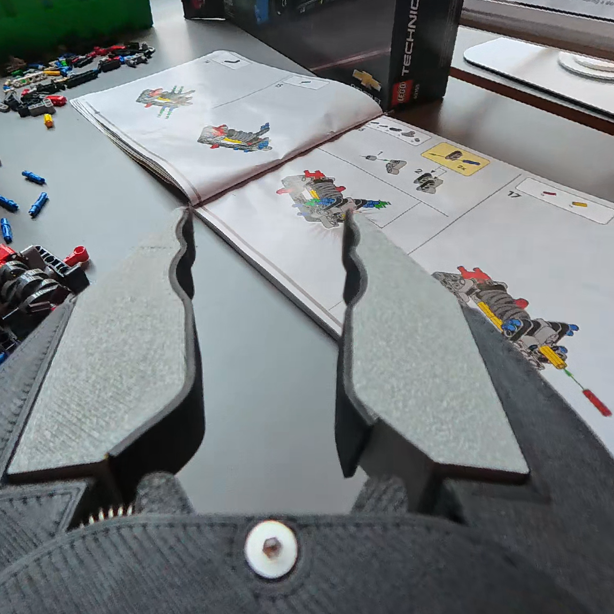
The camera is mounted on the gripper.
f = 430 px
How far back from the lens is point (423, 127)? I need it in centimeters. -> 35.5 centimeters
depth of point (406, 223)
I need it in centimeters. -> 27.3 centimeters
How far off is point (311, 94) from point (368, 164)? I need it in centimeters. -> 11.7 centimeters
